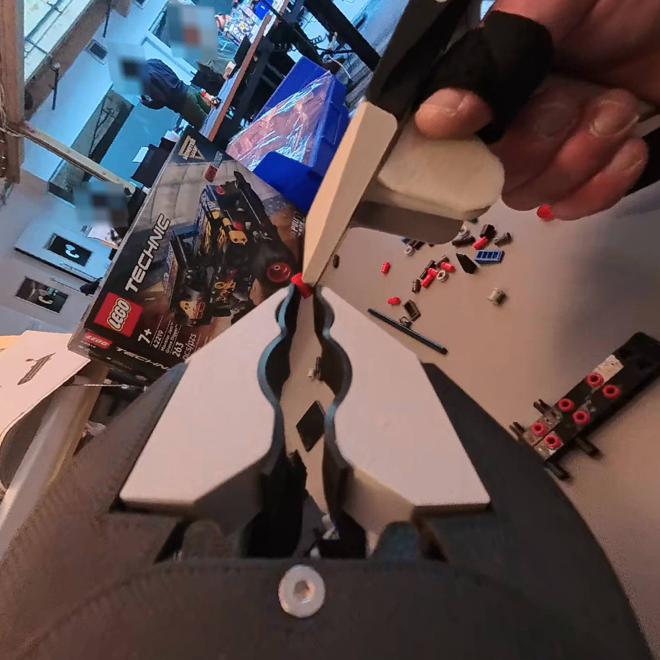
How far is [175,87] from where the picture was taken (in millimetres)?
2684

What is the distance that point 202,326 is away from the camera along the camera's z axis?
350 mm

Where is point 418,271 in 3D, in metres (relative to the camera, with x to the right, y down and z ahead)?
(0.070, -0.048, 0.309)

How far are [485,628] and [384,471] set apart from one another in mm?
26

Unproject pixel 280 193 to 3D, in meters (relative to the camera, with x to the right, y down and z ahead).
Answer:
(-0.068, -0.182, 0.494)

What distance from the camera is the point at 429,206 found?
14.1cm

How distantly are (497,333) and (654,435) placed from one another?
0.089 metres

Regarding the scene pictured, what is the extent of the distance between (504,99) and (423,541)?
0.439 ft

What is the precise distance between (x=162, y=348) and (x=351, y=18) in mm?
4210

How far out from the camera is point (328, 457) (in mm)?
74

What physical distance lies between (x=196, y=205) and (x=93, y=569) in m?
0.384

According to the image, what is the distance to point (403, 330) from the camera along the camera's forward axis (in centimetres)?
28.6

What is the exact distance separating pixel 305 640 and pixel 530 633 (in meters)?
0.027

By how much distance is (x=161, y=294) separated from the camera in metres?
0.331

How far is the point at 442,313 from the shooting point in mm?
272

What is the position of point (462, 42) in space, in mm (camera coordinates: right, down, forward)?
(42, -94, 125)

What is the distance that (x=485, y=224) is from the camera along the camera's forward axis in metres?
0.267

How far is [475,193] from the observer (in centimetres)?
13.9
